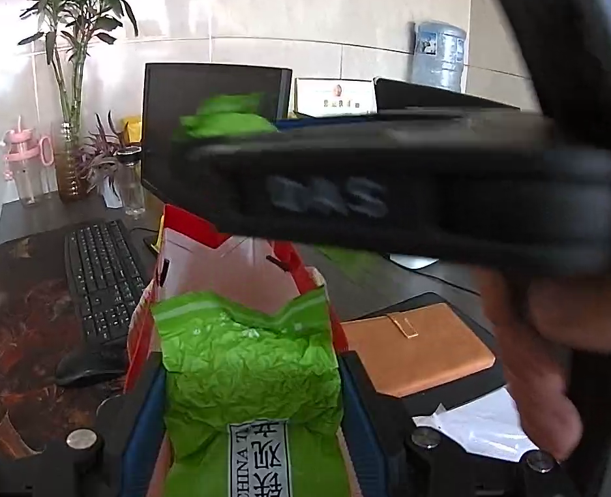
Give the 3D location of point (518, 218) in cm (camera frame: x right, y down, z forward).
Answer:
(3.2, -0.4, 5.3)

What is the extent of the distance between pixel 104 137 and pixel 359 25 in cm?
123.9

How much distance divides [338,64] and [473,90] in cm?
107.1

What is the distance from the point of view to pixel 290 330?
0.369 feet

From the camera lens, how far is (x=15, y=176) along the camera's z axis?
3.152 ft

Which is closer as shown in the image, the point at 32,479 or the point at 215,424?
the point at 32,479

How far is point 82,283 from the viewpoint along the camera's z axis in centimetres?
65.0

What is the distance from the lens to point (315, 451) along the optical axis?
105 millimetres

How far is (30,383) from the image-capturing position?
44.8cm

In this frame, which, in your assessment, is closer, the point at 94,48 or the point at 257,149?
the point at 257,149

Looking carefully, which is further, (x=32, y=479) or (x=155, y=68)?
(x=155, y=68)

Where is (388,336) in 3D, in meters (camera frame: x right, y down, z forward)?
(0.125, 0.129, 0.579)

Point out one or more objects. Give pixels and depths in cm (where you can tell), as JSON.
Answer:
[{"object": "bag", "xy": [236, 269]}, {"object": "desk", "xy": [27, 321], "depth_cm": 56.2}]

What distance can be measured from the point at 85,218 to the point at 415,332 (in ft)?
2.811

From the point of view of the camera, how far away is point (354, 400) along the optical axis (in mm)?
97

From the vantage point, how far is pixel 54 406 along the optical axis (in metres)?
0.423

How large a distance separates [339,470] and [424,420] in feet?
1.363

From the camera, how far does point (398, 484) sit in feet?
0.228
